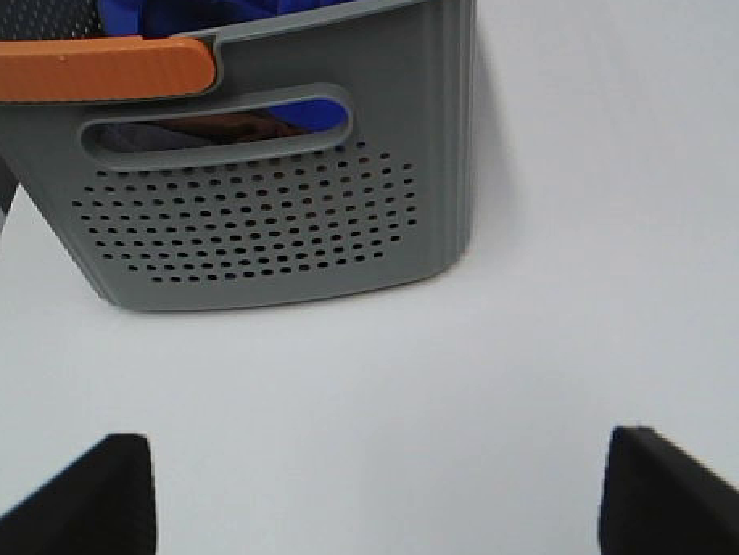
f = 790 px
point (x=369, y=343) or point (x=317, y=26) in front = point (x=317, y=26)
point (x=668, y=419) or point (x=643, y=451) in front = point (x=643, y=451)
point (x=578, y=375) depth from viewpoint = 416 mm
